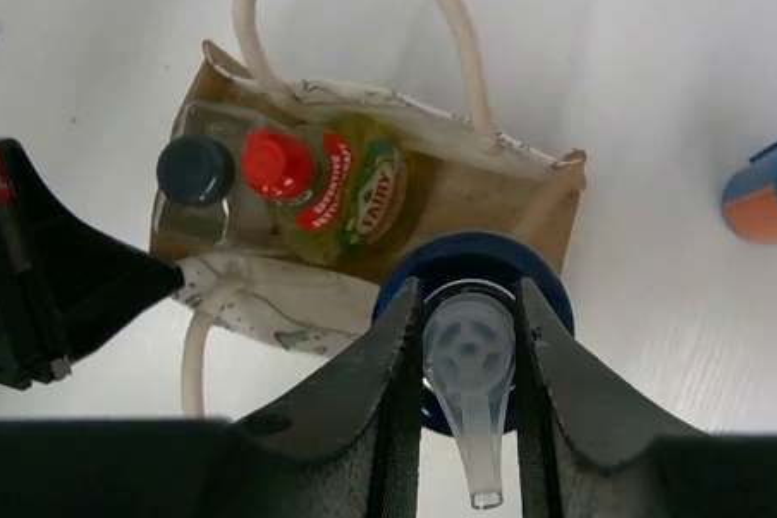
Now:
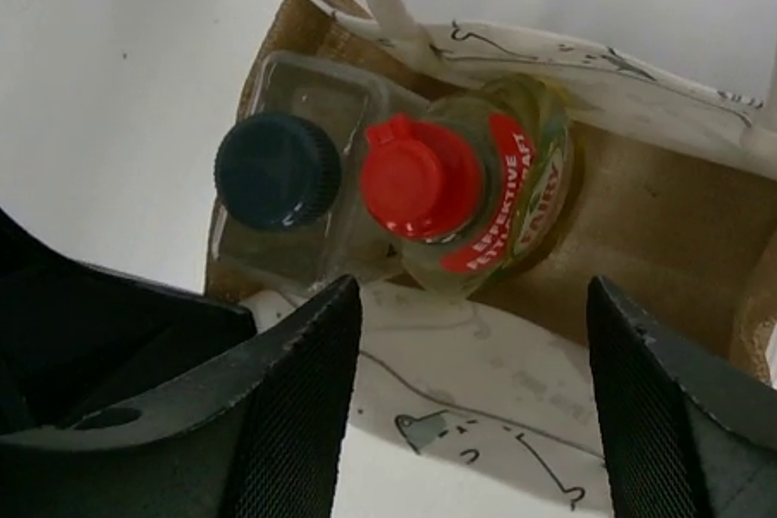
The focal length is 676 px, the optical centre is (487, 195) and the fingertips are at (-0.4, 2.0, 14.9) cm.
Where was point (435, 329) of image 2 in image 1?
[309, 286]
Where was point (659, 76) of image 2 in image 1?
[423, 108]
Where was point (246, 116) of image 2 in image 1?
[177, 137]
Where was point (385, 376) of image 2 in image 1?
[270, 310]
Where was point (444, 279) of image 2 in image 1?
[304, 241]
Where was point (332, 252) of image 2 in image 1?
[231, 224]
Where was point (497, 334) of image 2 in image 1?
[352, 291]
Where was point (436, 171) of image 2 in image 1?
[282, 157]
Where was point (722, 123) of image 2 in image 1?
[473, 138]
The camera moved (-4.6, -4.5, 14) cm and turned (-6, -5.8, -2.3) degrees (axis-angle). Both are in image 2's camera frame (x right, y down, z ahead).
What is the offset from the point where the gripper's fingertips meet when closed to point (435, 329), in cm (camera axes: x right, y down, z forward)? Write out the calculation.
Match in image 1: (309, 286)
Lens distortion: small
With the camera's turn undone = (309, 286) rotated by (6, 5.8, 2.3) degrees = (380, 208)
Shift in y = 208 - 329 = -121 px
Pixels from centre = 208 - 195 = 13 px
Depth = (focal length · move down - pixels from centre · move ahead) / shift = (676 · (-4.5) - 13 · 14) / (-121) = (-3042 - 182) / (-121) = -3224 / (-121) = 26.6 cm
Right of the camera = (x - centre x) · depth / focal length = (435 - 487) · 26.6 / 676 = -2.0 cm
Down from the camera = (y - centre y) · depth / focal length = (329 - 195) · 26.6 / 676 = 5.3 cm
From the fingertips = (right, down, depth) - fingertips = (-2.0, 5.3, 26.6) - (-0.4, 2.0, 14.9) = (-1.6, 3.3, 11.7) cm
Between the fingers? no
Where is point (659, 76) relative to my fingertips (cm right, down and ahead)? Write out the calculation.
Match in image 1: (423, 108)
Lens distortion: small
With the camera's turn undone = (423, 108) rotated by (6, 5.8, 2.3) degrees = (496, 34)
Shift in x = 496 - 659 = -163 px
Pixels from centre = 496 - 487 = 9 px
Depth = (focal length · move right - pixels from centre · move ahead) / shift = (676 · (-4.6) - 9 · 14) / (-163) = (-3109.6 - 126) / (-163) = -3235.6 / (-163) = 19.9 cm
Right of the camera = (x - centre x) · depth / focal length = (659 - 487) · 19.9 / 676 = 5.1 cm
Down from the camera = (y - centre y) · depth / focal length = (76 - 195) · 19.9 / 676 = -3.5 cm
From the fingertips = (right, down, depth) - fingertips = (5.1, -3.5, 19.9) - (-0.4, 2.0, 14.9) = (5.5, -5.5, 5.0) cm
Between the fingers? no
